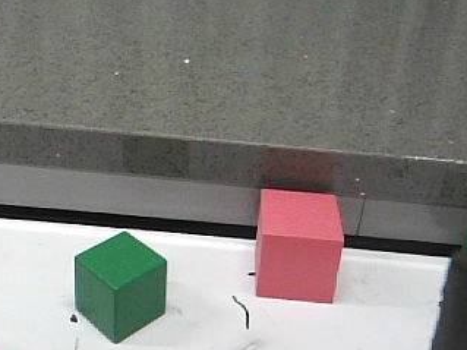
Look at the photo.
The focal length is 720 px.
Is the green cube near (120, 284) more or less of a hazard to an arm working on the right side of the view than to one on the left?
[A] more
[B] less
[B] less
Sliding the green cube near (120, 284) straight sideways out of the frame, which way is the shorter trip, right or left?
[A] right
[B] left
[B] left
